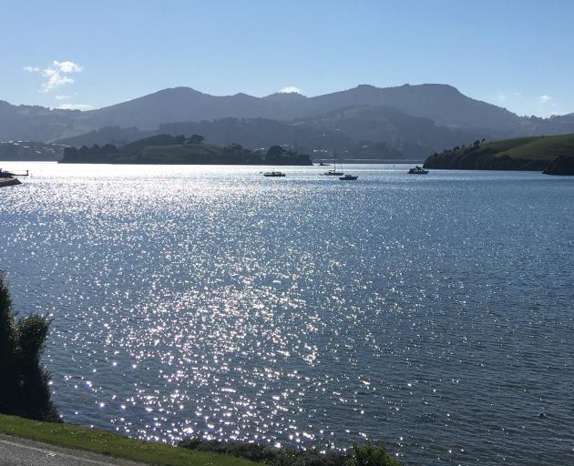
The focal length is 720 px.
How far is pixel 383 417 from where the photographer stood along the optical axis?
29891 mm

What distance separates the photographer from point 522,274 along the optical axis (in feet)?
213

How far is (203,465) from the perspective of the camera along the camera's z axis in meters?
20.0

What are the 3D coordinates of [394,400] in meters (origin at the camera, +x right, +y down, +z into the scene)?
(4.79, 7.42, 31.88)

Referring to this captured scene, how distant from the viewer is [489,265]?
71.0m

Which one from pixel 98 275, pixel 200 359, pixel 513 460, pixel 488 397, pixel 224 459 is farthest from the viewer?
pixel 98 275

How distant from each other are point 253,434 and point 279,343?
42.8 ft

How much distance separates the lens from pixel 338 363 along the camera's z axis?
1464 inches

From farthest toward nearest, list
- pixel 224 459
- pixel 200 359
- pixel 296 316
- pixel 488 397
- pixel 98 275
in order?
pixel 98 275, pixel 296 316, pixel 200 359, pixel 488 397, pixel 224 459

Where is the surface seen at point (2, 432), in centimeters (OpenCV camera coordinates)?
(-825, 579, 2081)

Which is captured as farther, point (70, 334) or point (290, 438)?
point (70, 334)

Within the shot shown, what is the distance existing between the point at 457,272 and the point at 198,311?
27.5 metres

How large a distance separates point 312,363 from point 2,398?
52.4 ft

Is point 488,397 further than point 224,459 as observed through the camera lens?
Yes

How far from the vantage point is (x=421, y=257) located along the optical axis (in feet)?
255

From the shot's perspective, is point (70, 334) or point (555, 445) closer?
point (555, 445)

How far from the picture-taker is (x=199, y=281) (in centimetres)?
6300

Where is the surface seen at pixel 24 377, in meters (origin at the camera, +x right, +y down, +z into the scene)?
(-10.08, 5.54, 27.55)

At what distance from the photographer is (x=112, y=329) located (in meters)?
44.8

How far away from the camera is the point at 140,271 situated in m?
69.2

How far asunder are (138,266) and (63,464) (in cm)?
5589

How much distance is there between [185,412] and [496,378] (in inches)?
590

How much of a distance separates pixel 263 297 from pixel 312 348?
50.8ft
